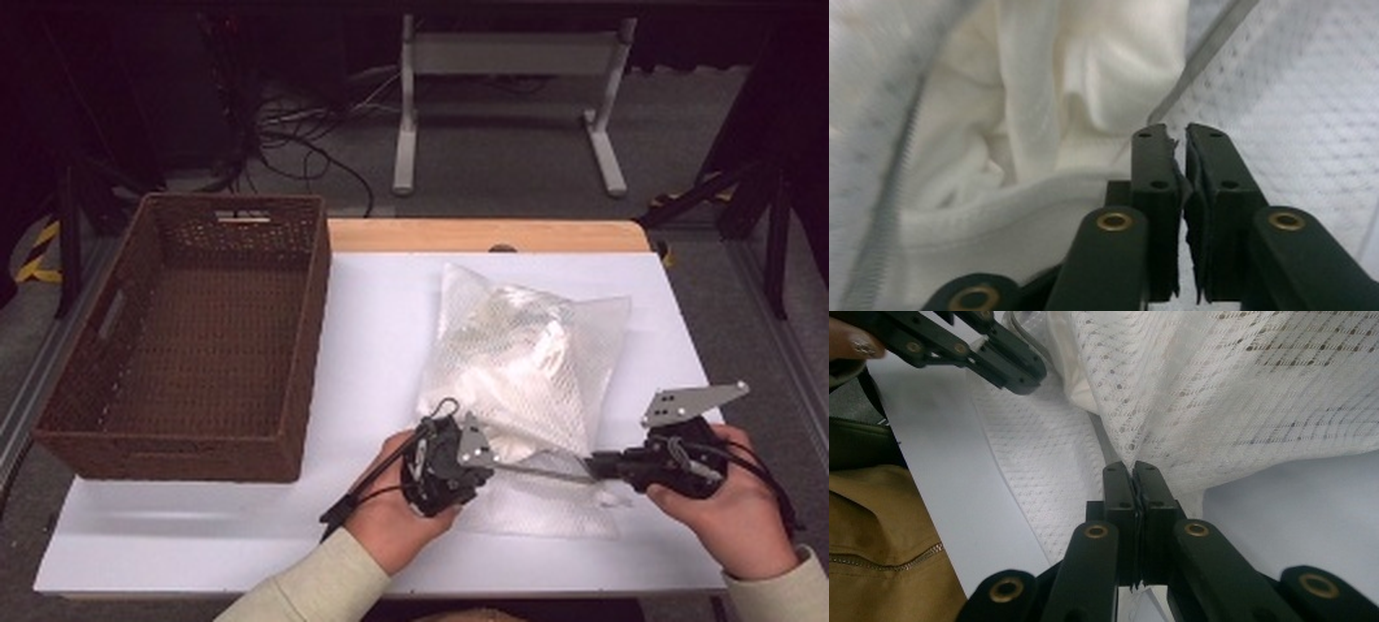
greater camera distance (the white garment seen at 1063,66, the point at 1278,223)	the white garment seen at 1063,66
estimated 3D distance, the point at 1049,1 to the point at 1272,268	4 inches
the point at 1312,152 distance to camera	5 inches
